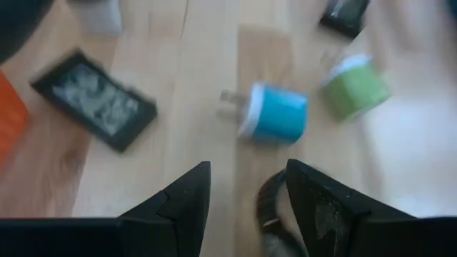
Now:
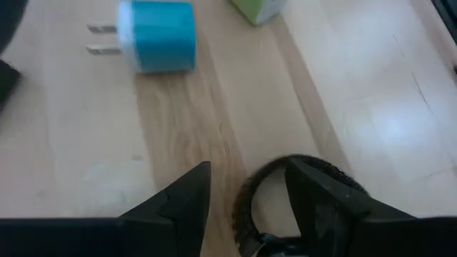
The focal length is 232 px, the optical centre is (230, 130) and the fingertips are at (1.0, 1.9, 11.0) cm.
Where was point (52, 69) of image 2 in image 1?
[181, 117]
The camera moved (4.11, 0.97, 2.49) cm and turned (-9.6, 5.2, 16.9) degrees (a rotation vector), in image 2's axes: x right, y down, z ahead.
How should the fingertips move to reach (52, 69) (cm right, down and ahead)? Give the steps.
Match in image 1: (181, 117)
Lens distortion: small
With the camera's turn undone = (181, 117) rotated by (9.6, -5.2, -16.9) degrees = (150, 96)
Shift in x = 150 - 52 = 98 px
Pixels from centre = 150 - 230 = -80 px
Depth = (focal length · move right - pixels from centre · move ahead) / shift = (232 · 4.11 - (-80) · 2.49) / 98 = (953.52 - (-199.2)) / 98 = 1152.72 / 98 = 11.8 cm
Right of the camera = (x - centre x) · depth / focal length = (52 - 230) · 11.8 / 232 = -9.1 cm
Down from the camera = (y - centre y) · depth / focal length = (69 - 130) · 11.8 / 232 = -3.1 cm
Offset = (right, down, depth) - fingertips = (-9.1, -3.1, 11.8) - (1.0, 1.9, 11.0) = (-10.1, -5.0, 0.8) cm
Would closing now pinch that exact spot? no
